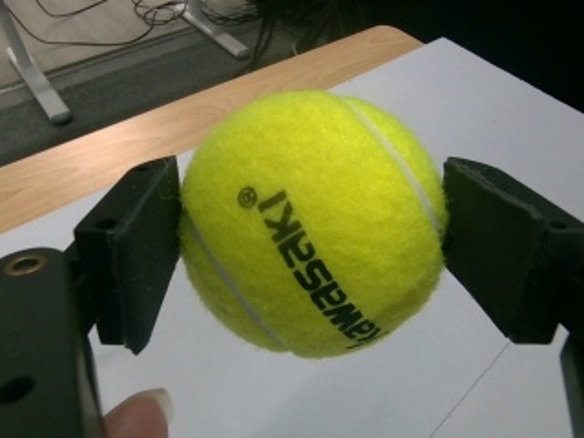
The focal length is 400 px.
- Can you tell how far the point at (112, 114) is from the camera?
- Around 146.9 centimetres.
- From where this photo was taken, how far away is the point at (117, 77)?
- Depth: 162.2 centimetres.
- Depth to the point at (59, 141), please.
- It's about 134.8 centimetres away.
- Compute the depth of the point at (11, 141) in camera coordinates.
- The camera is 132.6 centimetres from the point at (11, 141).
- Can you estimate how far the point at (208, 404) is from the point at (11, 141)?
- Looks like 146.6 centimetres.
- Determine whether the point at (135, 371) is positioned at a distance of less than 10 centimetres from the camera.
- no
